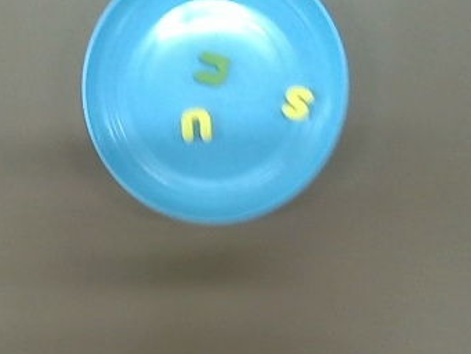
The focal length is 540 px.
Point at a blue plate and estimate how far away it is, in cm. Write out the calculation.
Location: (216, 79)
Edges: (83, 87), (347, 87)
Apparent size = 347 - 83 = 264 px
Real size ≈ 19.5 cm
Depth = focal length × real size / apparent size = 540 × 19.5 / 264 = 39.9 cm
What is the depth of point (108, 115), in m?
0.410
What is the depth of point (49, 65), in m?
0.412
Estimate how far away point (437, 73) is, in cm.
40.5
